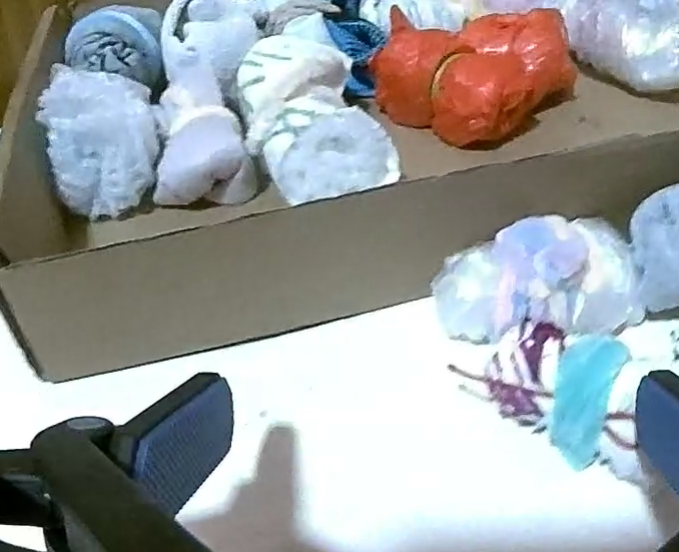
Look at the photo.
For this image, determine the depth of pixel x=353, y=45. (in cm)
29.2cm

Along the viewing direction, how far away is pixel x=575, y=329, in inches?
7.1in

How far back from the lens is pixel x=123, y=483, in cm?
8.3cm

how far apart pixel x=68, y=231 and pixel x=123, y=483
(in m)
0.183m

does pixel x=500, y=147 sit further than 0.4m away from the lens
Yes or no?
no

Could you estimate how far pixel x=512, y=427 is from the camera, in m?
0.178m

